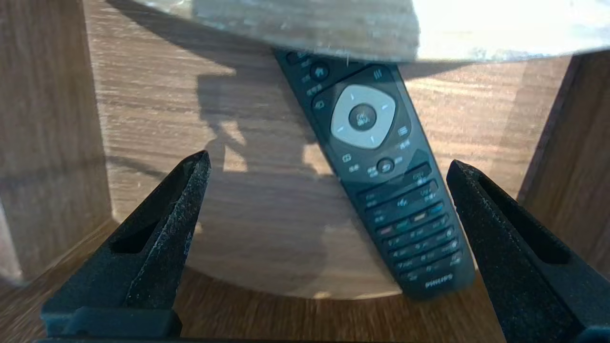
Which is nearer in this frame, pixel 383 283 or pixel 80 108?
pixel 80 108

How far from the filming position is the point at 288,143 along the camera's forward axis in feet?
0.574

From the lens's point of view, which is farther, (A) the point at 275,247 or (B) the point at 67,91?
(A) the point at 275,247

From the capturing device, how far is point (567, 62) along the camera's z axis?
15.8 cm

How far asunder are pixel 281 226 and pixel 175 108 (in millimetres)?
92

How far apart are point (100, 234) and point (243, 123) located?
0.109 m

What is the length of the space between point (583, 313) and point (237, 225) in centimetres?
16.5

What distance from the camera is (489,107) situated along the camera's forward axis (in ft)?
0.558

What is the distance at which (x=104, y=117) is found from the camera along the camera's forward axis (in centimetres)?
17.3

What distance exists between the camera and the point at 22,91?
0.128m

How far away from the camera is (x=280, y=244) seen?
198 millimetres

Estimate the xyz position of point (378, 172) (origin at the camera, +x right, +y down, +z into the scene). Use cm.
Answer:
(3.6, -0.1, 15.9)

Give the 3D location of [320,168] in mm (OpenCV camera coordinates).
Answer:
(8, -3, 180)

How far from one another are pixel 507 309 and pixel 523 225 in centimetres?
2.3

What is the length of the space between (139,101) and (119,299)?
0.135 m

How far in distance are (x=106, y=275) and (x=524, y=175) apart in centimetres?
20.1

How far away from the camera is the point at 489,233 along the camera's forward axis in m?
0.090

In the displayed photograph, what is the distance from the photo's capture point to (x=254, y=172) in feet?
0.596

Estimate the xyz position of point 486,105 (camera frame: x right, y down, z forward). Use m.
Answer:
(0.098, -0.037, 0.170)

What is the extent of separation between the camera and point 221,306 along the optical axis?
0.194 m
